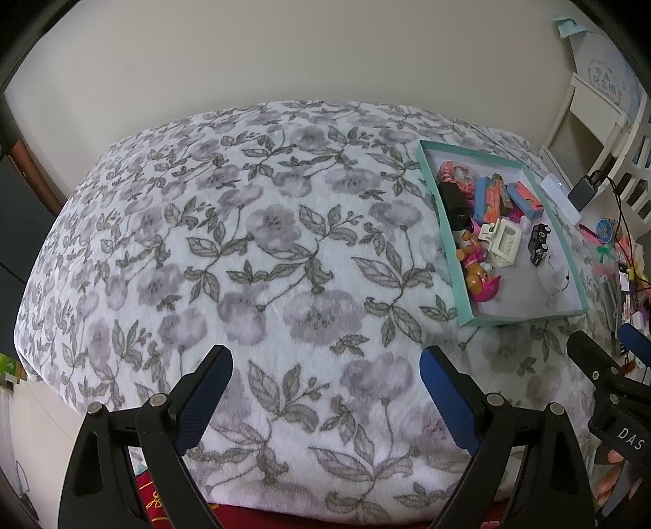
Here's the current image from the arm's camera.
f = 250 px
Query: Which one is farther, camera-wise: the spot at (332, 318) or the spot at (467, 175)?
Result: spot at (467, 175)
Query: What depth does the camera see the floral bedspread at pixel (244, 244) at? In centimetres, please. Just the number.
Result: 28.4
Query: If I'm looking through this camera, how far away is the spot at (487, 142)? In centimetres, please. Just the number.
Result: 39.3
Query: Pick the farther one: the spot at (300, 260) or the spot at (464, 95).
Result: spot at (464, 95)
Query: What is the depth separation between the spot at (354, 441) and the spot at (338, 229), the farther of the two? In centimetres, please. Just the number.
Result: 10.3
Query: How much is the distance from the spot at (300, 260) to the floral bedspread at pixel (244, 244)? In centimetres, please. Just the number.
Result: 7.3
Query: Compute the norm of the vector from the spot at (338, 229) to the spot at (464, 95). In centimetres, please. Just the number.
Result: 49.4
